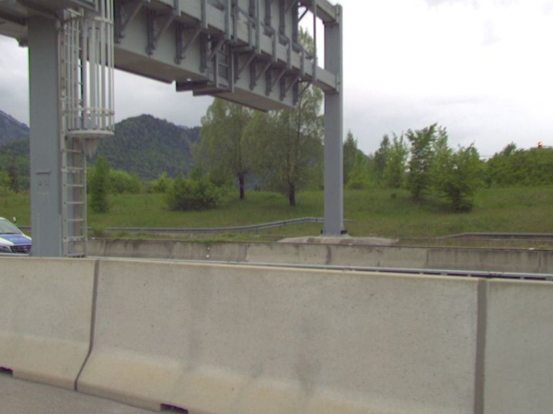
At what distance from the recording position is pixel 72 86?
1023 centimetres

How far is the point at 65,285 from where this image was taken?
5.86 meters

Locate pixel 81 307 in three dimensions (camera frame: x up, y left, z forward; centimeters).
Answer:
(-91, 183, 571)

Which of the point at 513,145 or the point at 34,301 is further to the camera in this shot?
the point at 513,145

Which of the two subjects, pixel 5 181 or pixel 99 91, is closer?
pixel 99 91

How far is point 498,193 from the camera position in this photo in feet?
183

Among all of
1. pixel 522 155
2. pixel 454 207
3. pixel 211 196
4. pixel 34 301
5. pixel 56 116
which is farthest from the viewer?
pixel 522 155

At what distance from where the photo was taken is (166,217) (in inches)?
2119

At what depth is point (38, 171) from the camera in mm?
10088

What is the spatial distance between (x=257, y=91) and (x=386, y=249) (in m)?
7.45

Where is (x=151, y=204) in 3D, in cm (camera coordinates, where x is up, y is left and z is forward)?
(24, 1266, 6190)

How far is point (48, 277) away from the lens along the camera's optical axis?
6.02 metres

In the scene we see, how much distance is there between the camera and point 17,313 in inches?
245

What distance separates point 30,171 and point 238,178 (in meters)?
49.2

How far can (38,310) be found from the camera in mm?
6030

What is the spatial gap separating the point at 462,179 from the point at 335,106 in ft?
97.2

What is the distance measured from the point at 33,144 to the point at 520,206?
1929 inches

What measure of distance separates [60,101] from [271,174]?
4491 centimetres

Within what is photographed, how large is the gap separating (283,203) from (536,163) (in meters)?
25.2

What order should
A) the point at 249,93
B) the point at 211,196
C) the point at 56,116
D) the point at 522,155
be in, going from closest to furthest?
the point at 56,116 → the point at 249,93 → the point at 211,196 → the point at 522,155

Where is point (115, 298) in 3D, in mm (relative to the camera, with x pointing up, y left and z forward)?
(-792, 1430, 5436)

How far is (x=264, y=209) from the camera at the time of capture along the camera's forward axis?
5359cm

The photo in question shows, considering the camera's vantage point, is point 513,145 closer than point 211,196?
No
